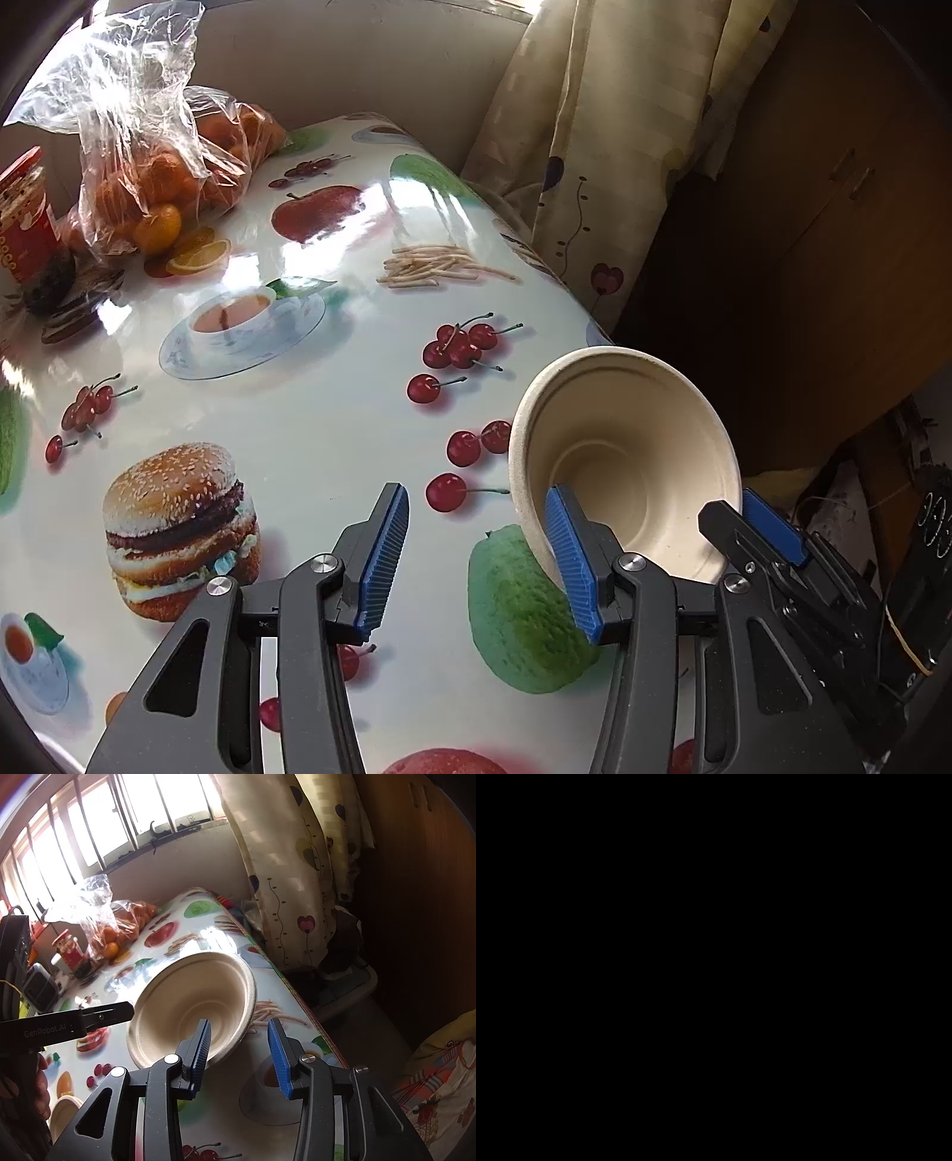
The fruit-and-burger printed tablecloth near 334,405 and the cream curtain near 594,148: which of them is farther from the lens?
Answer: cream curtain
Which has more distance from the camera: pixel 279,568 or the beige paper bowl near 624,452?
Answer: beige paper bowl near 624,452
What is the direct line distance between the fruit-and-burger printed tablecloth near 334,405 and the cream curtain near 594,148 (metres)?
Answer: 0.360
